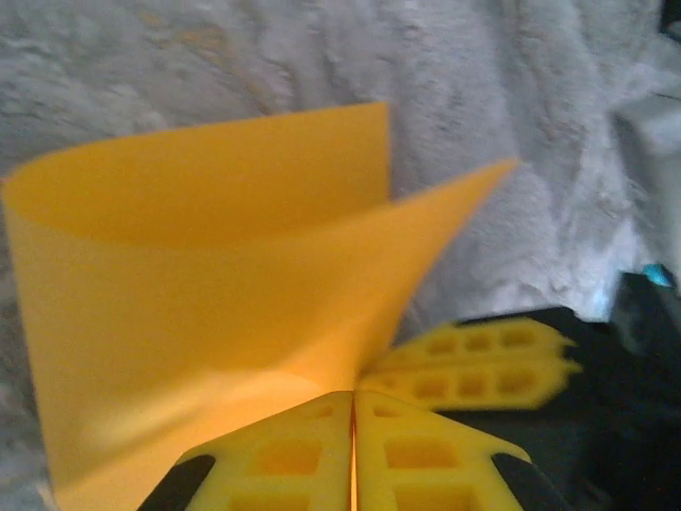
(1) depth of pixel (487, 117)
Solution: 15.2 centimetres.
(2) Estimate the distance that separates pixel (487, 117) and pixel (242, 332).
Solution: 11.5 centimetres.
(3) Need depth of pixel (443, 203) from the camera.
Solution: 14.6 centimetres.
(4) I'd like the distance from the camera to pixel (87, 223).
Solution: 7.3 centimetres.
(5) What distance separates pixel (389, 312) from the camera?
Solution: 14.4 centimetres.
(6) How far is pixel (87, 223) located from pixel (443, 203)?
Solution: 10.9 centimetres.
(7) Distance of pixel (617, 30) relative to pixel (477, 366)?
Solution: 20.6 centimetres.
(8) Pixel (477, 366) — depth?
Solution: 11.8 centimetres.
